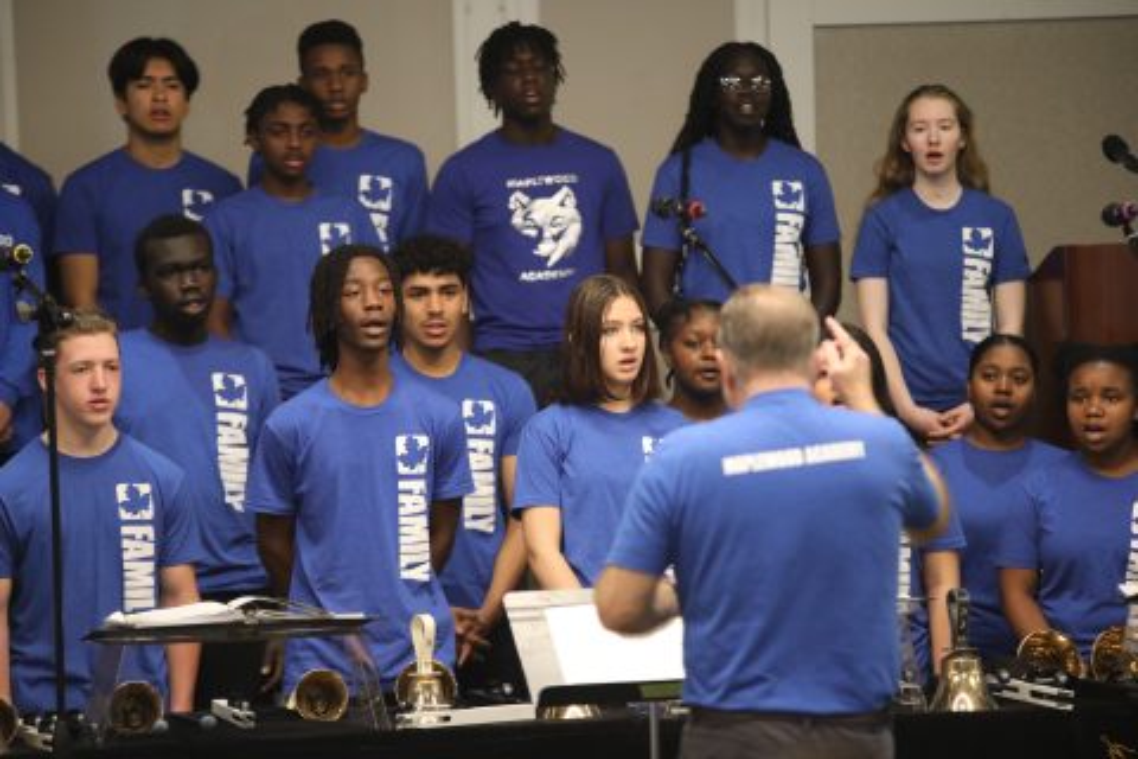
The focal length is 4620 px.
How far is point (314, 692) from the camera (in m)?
11.229
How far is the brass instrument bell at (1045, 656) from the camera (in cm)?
1243.0
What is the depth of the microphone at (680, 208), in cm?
1376.4
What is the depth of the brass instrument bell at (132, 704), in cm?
1075.1
